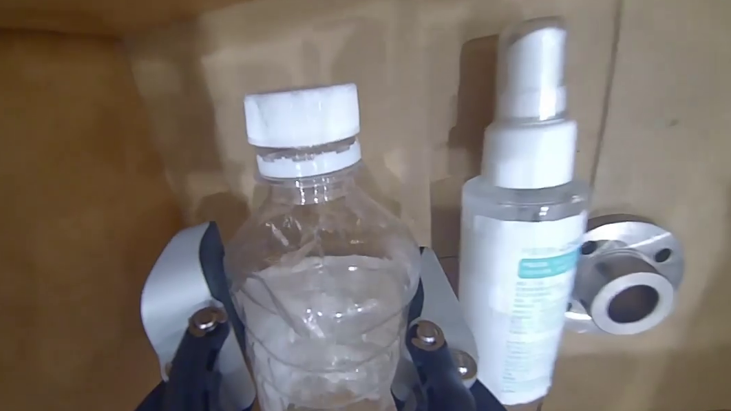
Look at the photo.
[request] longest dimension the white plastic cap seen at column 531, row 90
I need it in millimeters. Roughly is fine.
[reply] 28 mm
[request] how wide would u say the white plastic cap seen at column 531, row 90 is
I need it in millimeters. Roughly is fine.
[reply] 18 mm
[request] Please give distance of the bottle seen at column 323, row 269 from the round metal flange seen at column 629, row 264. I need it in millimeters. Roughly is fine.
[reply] 121 mm
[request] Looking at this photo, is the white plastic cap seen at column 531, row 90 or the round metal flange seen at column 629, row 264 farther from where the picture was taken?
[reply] The round metal flange
